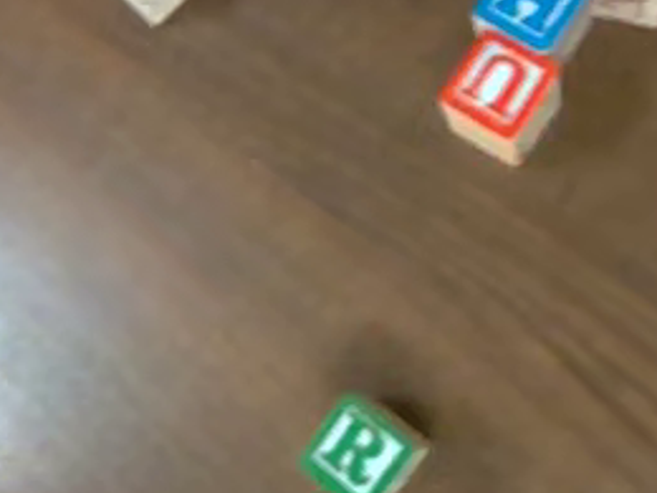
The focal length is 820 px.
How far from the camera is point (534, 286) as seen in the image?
0.945 ft

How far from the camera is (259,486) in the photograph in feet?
0.997

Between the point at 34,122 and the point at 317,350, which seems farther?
the point at 34,122

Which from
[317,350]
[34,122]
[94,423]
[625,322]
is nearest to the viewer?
[625,322]

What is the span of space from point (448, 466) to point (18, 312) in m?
0.188

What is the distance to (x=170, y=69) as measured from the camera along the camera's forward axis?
0.347 metres

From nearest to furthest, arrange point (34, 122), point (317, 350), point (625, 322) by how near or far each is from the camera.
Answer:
1. point (625, 322)
2. point (317, 350)
3. point (34, 122)

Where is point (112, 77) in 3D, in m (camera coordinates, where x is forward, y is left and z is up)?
(0.354, 0.089, 0.070)

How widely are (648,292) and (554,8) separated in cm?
10.1

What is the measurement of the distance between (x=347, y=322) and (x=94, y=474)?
0.118m

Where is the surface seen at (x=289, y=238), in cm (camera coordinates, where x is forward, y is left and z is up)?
(31.8, 1.4, 0.2)

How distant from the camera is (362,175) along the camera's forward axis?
314 mm

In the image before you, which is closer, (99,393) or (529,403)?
(529,403)

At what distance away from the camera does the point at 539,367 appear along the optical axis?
28.2 cm

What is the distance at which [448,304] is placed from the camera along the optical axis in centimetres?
29.6

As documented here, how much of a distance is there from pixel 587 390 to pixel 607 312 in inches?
1.11

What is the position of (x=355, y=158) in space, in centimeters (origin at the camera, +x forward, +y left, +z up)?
(31.7, -1.1, 3.3)

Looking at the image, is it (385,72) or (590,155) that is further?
(385,72)

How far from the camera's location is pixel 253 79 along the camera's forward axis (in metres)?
0.335

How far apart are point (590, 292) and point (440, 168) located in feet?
0.233

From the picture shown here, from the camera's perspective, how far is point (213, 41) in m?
0.344

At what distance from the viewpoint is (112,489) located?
0.321 m

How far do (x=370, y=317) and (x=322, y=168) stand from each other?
6.1 centimetres
